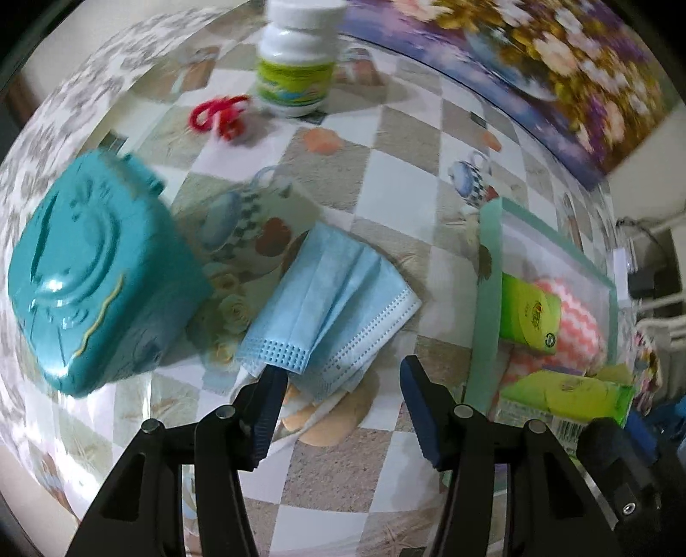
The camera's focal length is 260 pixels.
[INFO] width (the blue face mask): 6.3 cm
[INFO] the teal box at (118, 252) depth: 5.7 cm
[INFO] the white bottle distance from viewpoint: 12.7 cm
